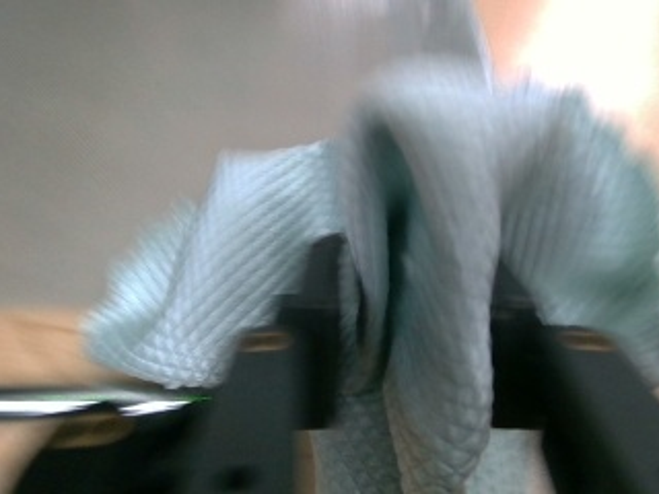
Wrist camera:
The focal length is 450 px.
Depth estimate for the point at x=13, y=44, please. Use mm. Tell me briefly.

The point at x=13, y=44 is at a depth of 170 millimetres.

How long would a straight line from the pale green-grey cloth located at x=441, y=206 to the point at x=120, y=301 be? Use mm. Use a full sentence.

The segment joining the pale green-grey cloth located at x=441, y=206 and the point at x=120, y=301 has a length of 69 millimetres.

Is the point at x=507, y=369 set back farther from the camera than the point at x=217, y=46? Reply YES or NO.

NO

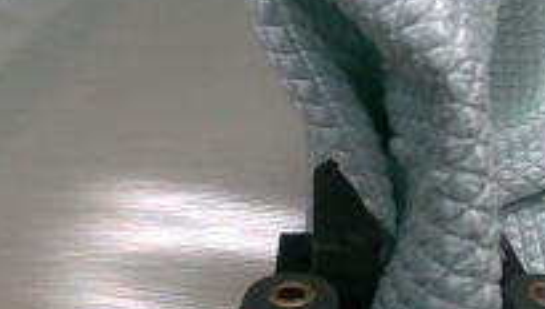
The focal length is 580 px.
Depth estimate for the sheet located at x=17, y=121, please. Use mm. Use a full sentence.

The sheet located at x=17, y=121 is at a depth of 491 millimetres.

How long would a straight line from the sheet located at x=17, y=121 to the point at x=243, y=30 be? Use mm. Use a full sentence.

The segment joining the sheet located at x=17, y=121 and the point at x=243, y=30 has a length of 224 millimetres.

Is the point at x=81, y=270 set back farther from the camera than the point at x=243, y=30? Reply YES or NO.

NO

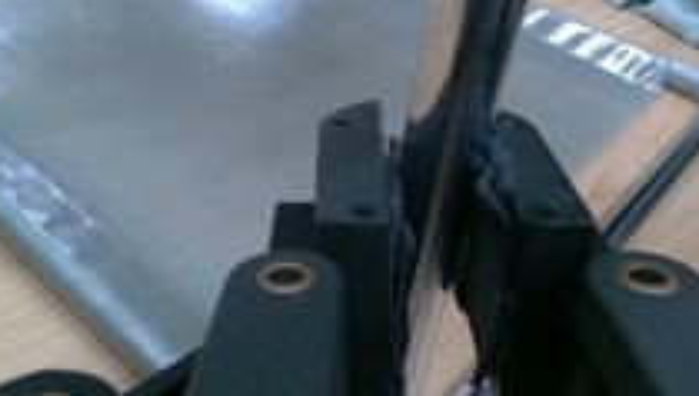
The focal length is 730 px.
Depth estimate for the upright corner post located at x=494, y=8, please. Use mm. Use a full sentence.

The upright corner post located at x=494, y=8 is at a depth of 77 millimetres.

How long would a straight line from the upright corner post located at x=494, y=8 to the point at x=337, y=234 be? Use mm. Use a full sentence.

The segment joining the upright corner post located at x=494, y=8 and the point at x=337, y=234 has a length of 30 millimetres.

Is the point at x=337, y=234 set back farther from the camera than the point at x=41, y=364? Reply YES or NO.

NO

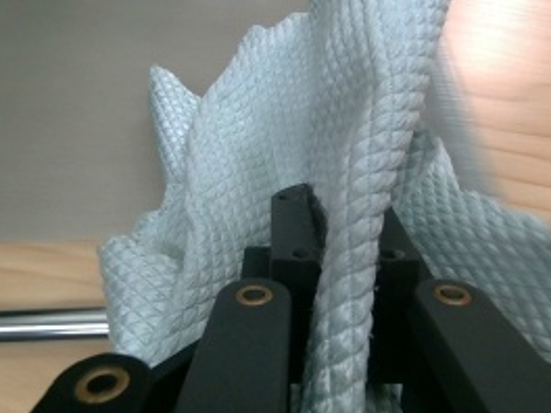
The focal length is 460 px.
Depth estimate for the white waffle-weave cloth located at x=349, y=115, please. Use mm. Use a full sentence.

The white waffle-weave cloth located at x=349, y=115 is at a depth of 91 millimetres.

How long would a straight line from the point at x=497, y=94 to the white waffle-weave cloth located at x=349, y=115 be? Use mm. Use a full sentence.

The segment joining the point at x=497, y=94 and the white waffle-weave cloth located at x=349, y=115 has a length of 91 millimetres.

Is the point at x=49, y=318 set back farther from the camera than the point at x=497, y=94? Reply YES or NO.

NO

